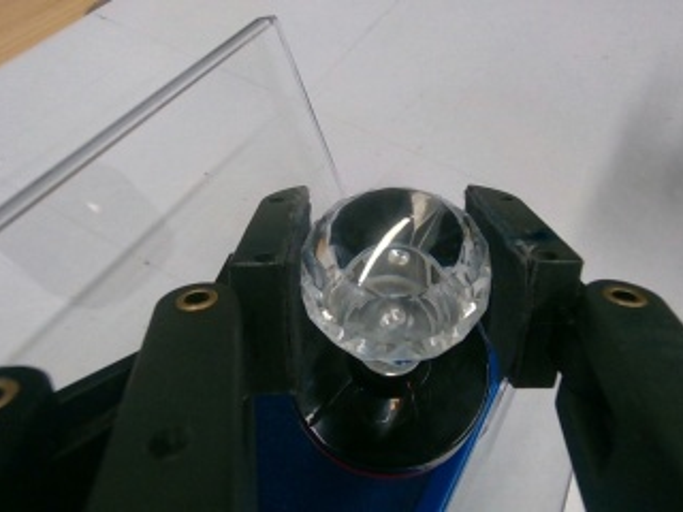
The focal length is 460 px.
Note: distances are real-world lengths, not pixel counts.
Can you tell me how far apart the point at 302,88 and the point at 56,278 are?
0.507 feet

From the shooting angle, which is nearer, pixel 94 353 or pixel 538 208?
pixel 94 353

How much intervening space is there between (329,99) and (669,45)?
0.239 meters

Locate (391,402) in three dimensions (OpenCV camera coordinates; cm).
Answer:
(1.2, 3.4, 10.6)

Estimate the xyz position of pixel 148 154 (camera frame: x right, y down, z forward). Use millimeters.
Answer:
(-95, -50, 233)

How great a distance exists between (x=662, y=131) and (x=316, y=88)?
7.88 inches

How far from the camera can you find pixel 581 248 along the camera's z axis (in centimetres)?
21.2

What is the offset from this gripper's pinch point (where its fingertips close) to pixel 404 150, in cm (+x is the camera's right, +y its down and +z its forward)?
(2.3, -5.1, 13.3)

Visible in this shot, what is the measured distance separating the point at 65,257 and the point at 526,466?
0.201 meters

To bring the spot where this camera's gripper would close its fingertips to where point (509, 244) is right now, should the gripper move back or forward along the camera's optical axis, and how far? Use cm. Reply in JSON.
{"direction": "back", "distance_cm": 2.3}

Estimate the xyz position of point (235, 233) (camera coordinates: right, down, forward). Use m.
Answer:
(-0.047, -0.010, 0.209)

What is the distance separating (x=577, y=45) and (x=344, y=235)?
0.956 ft

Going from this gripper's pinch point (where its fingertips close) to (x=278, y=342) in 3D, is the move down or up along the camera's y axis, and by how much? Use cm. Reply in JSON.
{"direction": "down", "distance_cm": 2.0}

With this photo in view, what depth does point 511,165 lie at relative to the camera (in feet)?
0.780

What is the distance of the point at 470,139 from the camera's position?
24.7cm

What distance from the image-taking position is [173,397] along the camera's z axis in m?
0.058

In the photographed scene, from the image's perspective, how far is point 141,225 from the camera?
0.690 ft

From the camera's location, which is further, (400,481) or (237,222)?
(237,222)

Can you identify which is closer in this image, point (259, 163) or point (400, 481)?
point (400, 481)

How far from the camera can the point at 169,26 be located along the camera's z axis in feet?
0.948

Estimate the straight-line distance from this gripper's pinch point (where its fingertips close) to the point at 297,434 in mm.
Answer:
79

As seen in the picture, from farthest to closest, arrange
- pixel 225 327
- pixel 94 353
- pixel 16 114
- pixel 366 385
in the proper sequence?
pixel 16 114
pixel 94 353
pixel 366 385
pixel 225 327

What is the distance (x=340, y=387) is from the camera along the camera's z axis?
10.7 centimetres

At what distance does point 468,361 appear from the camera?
0.114m

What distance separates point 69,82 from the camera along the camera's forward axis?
259 millimetres

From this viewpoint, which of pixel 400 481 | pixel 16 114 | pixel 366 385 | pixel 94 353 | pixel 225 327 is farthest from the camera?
pixel 16 114

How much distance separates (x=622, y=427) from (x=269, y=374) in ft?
0.186
